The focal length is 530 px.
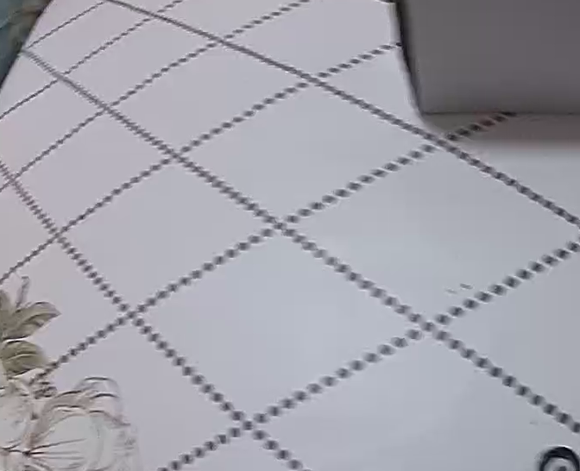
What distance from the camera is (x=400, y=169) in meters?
0.18

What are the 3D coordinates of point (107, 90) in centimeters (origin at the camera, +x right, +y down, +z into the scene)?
(-9.8, -7.7, 25.9)

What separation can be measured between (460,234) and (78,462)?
157 mm

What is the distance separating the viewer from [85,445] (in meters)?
0.17

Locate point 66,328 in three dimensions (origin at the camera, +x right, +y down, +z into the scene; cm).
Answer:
(-9.1, 3.2, 19.8)

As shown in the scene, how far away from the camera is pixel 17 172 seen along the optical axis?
10.05 inches

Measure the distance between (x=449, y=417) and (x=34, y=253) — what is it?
18.8cm

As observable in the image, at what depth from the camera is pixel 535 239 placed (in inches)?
6.15

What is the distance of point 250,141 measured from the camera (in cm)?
20.9

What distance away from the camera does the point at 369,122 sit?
7.74 inches

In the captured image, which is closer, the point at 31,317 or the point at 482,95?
the point at 482,95

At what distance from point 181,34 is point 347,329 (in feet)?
0.61

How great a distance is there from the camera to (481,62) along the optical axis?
0.16 meters

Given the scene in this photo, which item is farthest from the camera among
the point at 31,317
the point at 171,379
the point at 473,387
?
the point at 31,317

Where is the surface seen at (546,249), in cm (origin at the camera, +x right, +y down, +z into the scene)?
(8.0, 0.3, 15.4)

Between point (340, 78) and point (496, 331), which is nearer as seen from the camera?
point (496, 331)

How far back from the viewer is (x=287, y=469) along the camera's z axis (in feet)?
0.48

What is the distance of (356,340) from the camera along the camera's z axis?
0.522 feet

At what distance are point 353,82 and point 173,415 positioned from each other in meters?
0.14

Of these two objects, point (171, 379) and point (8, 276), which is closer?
point (171, 379)

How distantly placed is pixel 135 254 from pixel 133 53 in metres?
0.13

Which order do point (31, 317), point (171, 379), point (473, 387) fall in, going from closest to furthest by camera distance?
point (473, 387)
point (171, 379)
point (31, 317)

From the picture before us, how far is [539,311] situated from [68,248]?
186 mm
